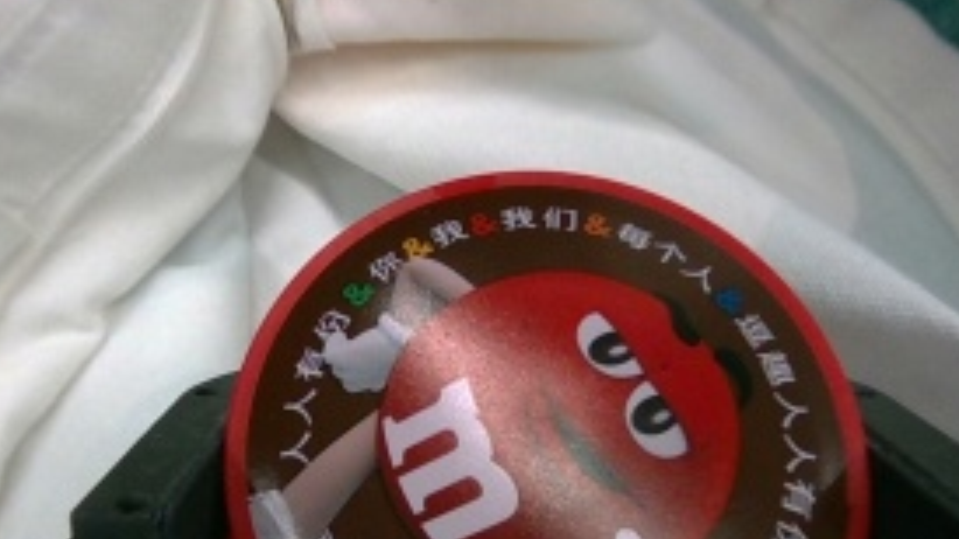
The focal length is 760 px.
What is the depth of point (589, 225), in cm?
8.8
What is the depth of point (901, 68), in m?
0.128
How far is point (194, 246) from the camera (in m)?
0.192
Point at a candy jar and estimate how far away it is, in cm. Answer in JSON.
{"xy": [544, 474], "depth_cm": 7.9}
